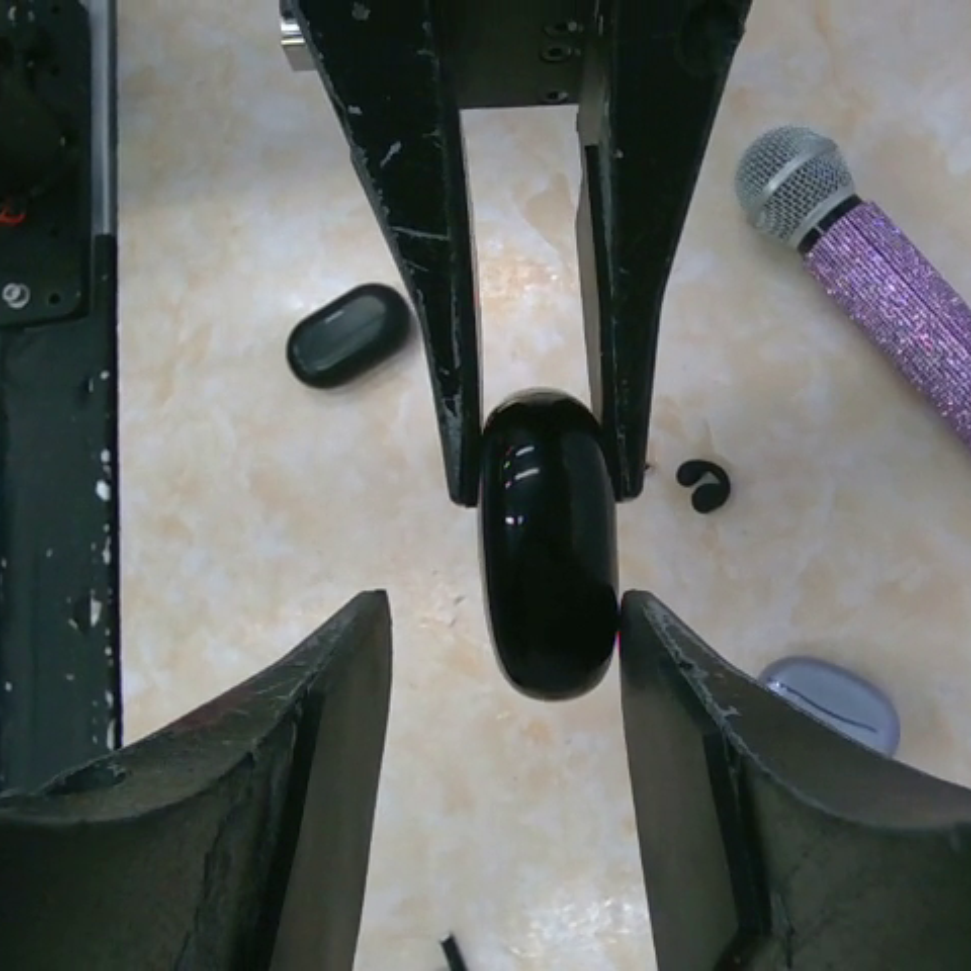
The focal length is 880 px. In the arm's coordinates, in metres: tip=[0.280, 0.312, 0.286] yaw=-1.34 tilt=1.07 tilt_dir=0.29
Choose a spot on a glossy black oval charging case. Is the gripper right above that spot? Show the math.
Glossy black oval charging case: at (549, 504)
Going straight down, the gripper lands at: (505, 612)
Error right in the image ≈ 0.009 m
Error up in the image ≈ 0.015 m
Image right, in the arm's axes = (cos(yaw), sin(yaw)) = (cos(-1.34), sin(-1.34)) = (0.229, -0.973)
Image up, in the arm's axes = (-sin(yaw), cos(yaw)) = (0.973, 0.229)
Move = error right * image right + error up * image up = 0.009 * (0.229, -0.973) + 0.015 * (0.973, 0.229) = (0.017, -0.005) m
New position = tip + move = (0.280, 0.312) + (0.017, -0.005) = (0.297, 0.307) m
Length of the move = sqrt(0.017^2 + (-0.005)^2) = 0.018 m
Lined up (within 0.02 m)? 0.018 < 0.02, so yes
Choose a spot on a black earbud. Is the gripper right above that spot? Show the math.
Black earbud: at (702, 474)
Going straight down, the gripper lands at: (505, 612)
Error right in the image ≈ 0.062 m
Error up in the image ≈ 0.080 m
Image right, in the arm's axes = (cos(yaw), sin(yaw)) = (cos(-1.34), sin(-1.34)) = (0.229, -0.973)
Image up, in the arm's axes = (-sin(yaw), cos(yaw)) = (0.973, 0.229)
Move = error right * image right + error up * image up = 0.062 * (0.229, -0.973) + 0.080 * (0.973, 0.229) = (0.092, -0.042) m
New position = tip + move = (0.280, 0.312) + (0.092, -0.042) = (0.372, 0.270) m
Length of the move = sqrt(0.092^2 + (-0.042)^2) = 0.101 m
Lined up (within 0.02 m)? 0.101 >= 0.02, so no
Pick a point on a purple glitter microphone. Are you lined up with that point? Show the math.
Purple glitter microphone: at (883, 282)
Going straight down, the gripper lands at: (505, 612)
Error right in the image ≈ 0.138 m
Error up in the image ≈ 0.156 m
Image right, in the arm's axes = (cos(yaw), sin(yaw)) = (cos(-1.34), sin(-1.34)) = (0.229, -0.973)
Image up, in the arm's axes = (-sin(yaw), cos(yaw)) = (0.973, 0.229)
Move = error right * image right + error up * image up = 0.138 * (0.229, -0.973) + 0.156 * (0.973, 0.229) = (0.183, -0.099) m
New position = tip + move = (0.280, 0.312) + (0.183, -0.099) = (0.463, 0.213) m
Length of the move = sqrt(0.183^2 + (-0.099)^2) = 0.208 m
Lined up (within 0.02 m)? 0.208 >= 0.02, so no
